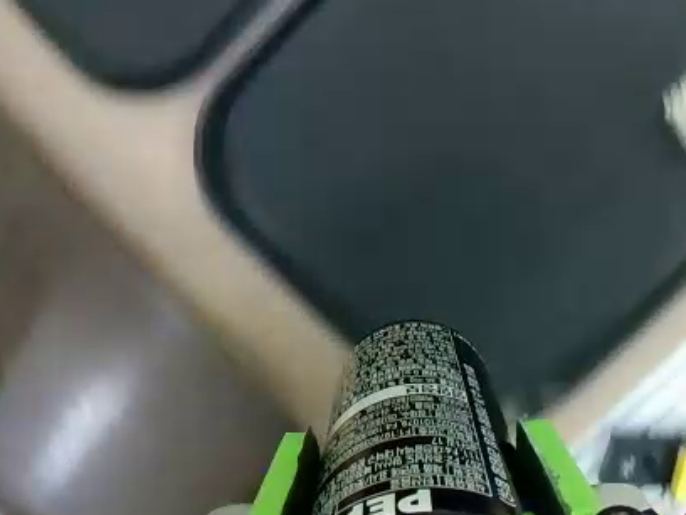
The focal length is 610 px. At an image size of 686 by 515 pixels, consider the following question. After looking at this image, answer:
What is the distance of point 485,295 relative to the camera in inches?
13.43

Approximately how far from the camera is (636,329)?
1.097 ft

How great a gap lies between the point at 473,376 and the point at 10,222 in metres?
0.322

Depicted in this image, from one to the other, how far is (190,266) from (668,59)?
29.8 cm

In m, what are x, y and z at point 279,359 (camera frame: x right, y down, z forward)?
(-0.039, 0.061, 0.364)

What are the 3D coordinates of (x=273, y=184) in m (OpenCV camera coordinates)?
(-0.039, -0.040, 0.333)

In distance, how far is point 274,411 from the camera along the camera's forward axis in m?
0.375

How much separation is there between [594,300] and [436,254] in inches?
3.89

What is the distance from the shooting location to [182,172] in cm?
33.6

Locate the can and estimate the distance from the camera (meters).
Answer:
(407, 428), 0.123 meters

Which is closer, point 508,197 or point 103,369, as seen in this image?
point 508,197

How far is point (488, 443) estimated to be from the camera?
12.2 cm

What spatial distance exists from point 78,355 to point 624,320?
0.348m

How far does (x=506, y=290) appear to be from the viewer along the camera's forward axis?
33.9 centimetres

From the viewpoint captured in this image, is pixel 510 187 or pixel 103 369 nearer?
pixel 510 187

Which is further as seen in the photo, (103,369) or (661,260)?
(103,369)

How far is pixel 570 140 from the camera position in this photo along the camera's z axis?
31.2 centimetres

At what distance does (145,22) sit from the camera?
31.1 centimetres
